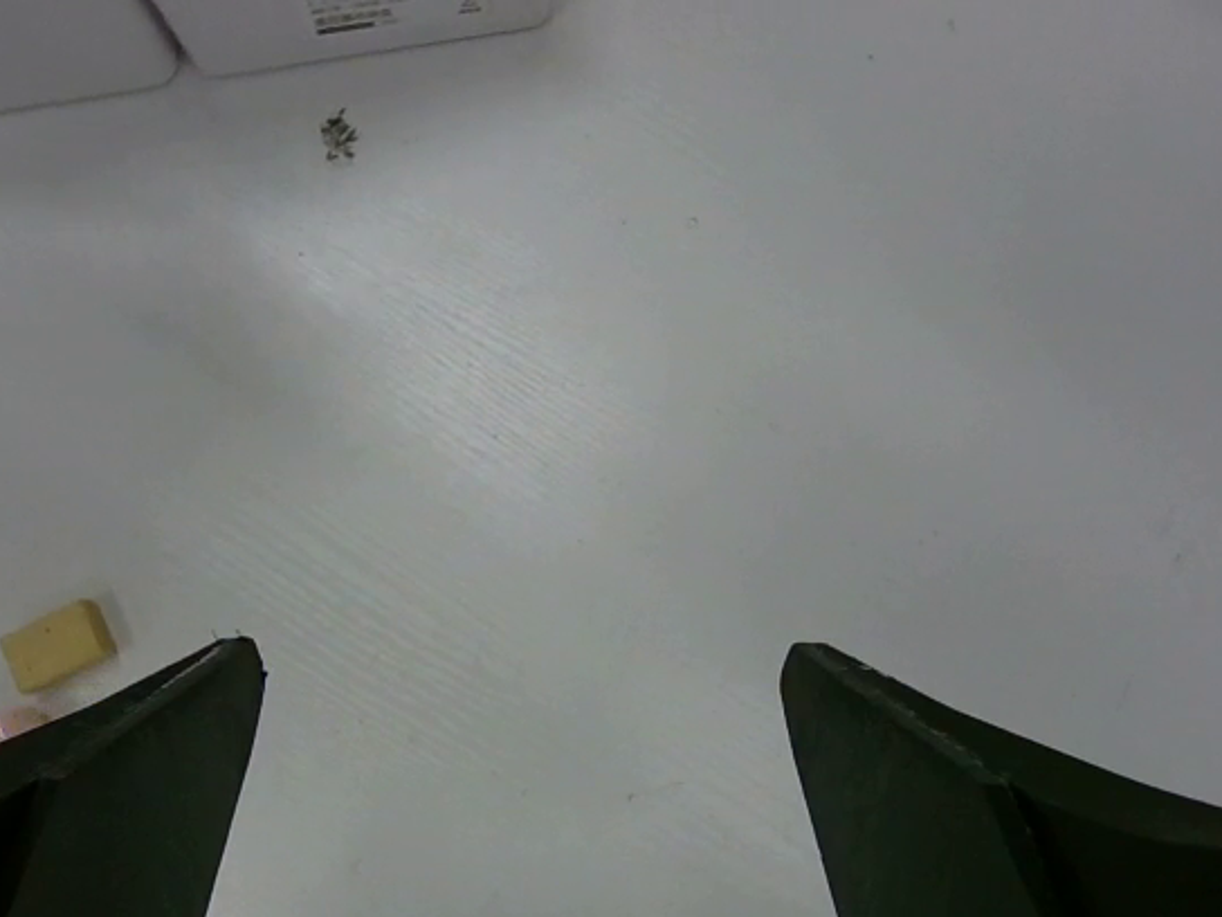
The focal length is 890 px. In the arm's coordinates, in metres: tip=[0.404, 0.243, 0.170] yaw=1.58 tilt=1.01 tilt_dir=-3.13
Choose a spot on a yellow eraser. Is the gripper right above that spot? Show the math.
Yellow eraser: at (70, 639)
Going straight down, the gripper lands at: (526, 668)
Gap right in the image ≈ -0.158 m
Gap up in the image ≈ 0.010 m
Image right, in the arm's axes = (cos(yaw), sin(yaw)) = (cos(1.58), sin(1.58)) = (-0.009, 1.000)
Image up, in the arm's axes = (-sin(yaw), cos(yaw)) = (-1.000, -0.009)
Move = gap right × image right + gap up × image up = -0.158 × (-0.009, 1.000) + 0.010 × (-1.000, -0.009) = (-0.009, -0.158) m
New position = tip + move = (0.404, 0.243) + (-0.009, -0.158) = (0.395, 0.085) m
Distance to move = √((-0.009)² + (-0.158)²) = 0.158 m
Lined up (within 0.02 m)? 0.158 ≥ 0.02, so no
